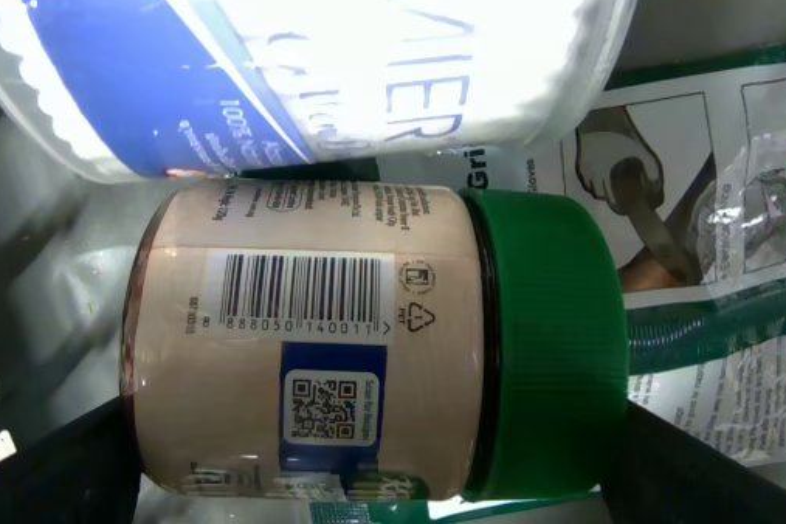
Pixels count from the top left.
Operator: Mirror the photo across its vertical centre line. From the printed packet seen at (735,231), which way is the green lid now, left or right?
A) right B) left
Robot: A
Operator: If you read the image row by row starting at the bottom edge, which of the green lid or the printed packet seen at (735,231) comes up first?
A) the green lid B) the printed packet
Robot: A
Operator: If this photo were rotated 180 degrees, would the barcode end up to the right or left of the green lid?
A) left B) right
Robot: B
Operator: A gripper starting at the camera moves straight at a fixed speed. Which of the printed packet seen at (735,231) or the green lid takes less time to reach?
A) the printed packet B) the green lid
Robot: B
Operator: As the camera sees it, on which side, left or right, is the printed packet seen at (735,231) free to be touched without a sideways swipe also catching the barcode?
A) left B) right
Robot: B
